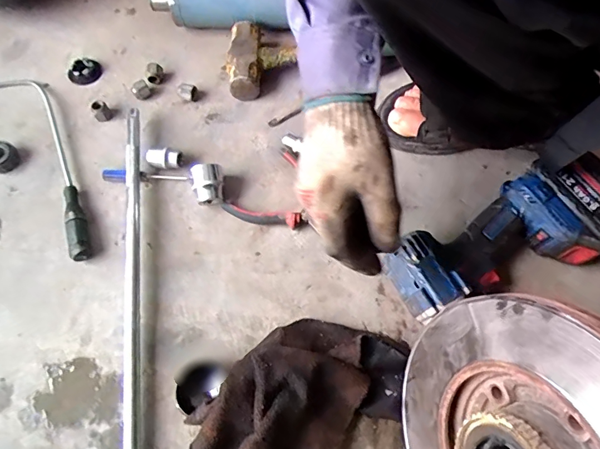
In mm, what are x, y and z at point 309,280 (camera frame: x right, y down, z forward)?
(11, 65, 489)

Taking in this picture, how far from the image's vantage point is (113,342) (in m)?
0.465

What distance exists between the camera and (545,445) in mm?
276

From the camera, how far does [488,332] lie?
325mm

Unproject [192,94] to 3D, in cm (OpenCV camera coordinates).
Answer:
(-15.1, -18.3, 58.7)

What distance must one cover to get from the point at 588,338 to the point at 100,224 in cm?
50.3

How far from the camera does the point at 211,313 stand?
18.75 inches

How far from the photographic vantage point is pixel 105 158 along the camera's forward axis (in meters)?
0.550

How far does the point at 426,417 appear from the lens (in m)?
0.385

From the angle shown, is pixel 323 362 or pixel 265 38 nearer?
pixel 323 362

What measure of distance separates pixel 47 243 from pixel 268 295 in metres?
0.284

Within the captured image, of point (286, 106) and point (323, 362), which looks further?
point (286, 106)

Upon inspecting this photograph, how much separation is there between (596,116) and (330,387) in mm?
337

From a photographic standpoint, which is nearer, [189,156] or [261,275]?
[261,275]

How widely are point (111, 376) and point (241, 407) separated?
6.43 inches

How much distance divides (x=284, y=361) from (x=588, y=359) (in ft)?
0.807

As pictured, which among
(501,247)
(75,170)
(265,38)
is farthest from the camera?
(265,38)

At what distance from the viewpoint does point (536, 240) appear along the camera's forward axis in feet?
1.546

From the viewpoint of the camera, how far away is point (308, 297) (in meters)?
0.482

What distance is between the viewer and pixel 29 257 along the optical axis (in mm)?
507

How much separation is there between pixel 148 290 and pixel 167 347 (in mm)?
71

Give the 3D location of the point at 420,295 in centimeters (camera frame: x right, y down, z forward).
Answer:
(12.2, 7.2, 42.4)

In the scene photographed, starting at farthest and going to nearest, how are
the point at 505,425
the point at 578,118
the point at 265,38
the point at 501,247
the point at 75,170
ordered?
the point at 265,38
the point at 75,170
the point at 501,247
the point at 578,118
the point at 505,425
